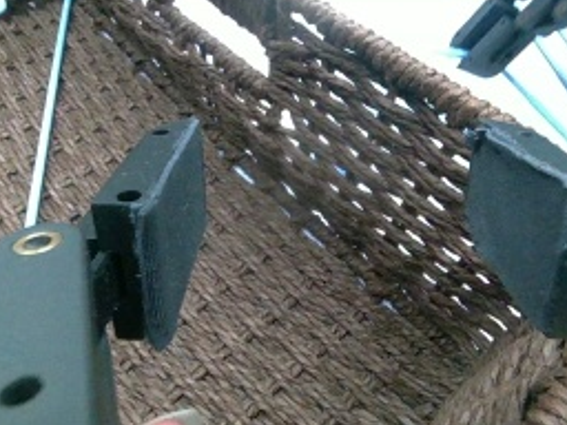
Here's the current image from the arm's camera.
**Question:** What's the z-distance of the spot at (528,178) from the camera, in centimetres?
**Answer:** 8.9 cm.

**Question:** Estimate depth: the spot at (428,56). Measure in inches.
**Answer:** 13.1 in.

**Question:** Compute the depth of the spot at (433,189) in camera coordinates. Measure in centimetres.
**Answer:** 16.8 cm.

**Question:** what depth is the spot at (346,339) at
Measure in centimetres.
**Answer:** 21.4 cm.

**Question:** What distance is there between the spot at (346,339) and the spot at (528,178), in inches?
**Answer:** 5.6 in.

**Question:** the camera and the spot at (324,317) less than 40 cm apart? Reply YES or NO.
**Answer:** YES.

